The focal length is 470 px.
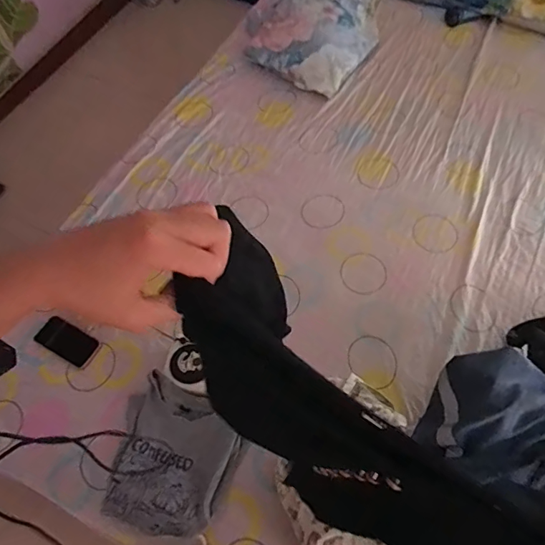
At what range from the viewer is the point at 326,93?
1382mm

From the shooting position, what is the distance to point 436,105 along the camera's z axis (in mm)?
1429

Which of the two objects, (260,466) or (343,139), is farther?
(343,139)

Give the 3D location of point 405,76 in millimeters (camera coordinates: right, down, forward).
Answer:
(423, -621, 1483)

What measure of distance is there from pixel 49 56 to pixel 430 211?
182.8 centimetres

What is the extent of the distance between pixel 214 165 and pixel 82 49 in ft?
4.459

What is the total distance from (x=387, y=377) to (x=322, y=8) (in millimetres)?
1178

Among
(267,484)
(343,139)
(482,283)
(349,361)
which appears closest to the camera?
(267,484)

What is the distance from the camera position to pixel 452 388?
2.263ft

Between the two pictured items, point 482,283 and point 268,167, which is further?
point 268,167

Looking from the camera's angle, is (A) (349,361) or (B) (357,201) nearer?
(A) (349,361)

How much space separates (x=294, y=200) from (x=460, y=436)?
72.9 cm

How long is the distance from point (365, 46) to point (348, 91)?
0.186 metres

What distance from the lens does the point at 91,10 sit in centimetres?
215.3

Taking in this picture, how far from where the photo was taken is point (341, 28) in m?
1.458

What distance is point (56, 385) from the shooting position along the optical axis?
99.3 cm

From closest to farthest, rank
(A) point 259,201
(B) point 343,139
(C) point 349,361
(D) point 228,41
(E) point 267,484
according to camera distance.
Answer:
(E) point 267,484 → (C) point 349,361 → (A) point 259,201 → (B) point 343,139 → (D) point 228,41

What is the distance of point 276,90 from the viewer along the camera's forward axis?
1.435m

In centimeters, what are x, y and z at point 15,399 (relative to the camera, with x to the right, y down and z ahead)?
(-53.8, 26.5, 98.0)

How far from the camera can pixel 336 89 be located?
1.407 m

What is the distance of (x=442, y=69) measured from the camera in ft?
4.976

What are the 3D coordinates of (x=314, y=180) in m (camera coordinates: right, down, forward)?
(0.112, -0.247, 1.260)

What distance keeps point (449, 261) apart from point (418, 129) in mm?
465
